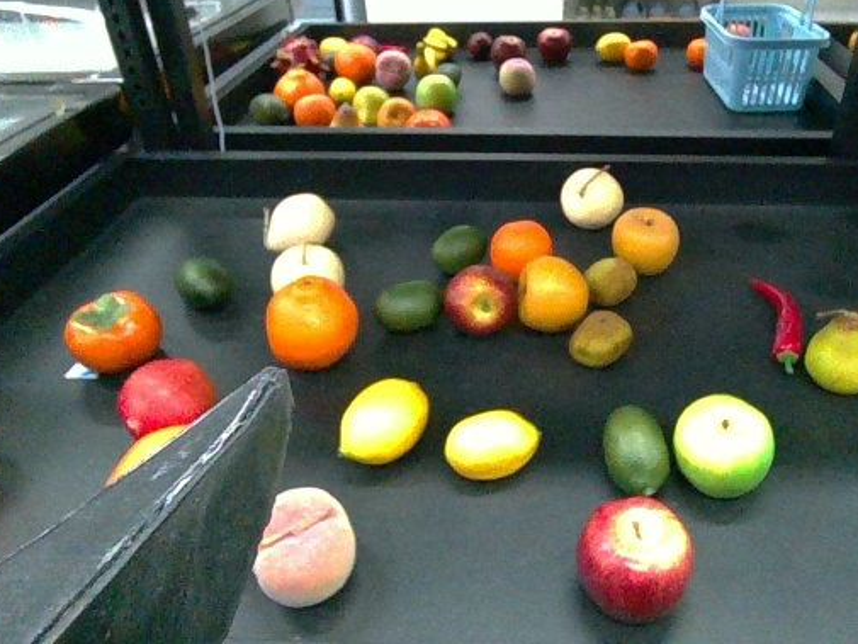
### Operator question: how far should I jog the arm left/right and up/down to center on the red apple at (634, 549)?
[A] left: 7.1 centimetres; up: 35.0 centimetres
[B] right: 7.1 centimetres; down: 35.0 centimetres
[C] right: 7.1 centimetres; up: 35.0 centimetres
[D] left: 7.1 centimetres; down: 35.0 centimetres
B

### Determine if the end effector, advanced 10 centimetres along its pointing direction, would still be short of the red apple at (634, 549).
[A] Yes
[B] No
A

